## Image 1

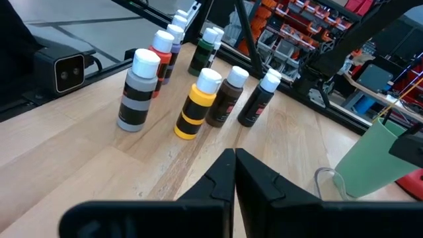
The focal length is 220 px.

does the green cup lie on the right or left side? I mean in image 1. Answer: right
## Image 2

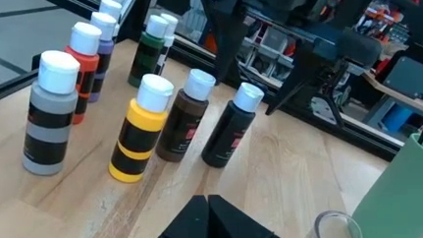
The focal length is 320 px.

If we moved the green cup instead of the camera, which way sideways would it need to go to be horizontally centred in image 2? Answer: left
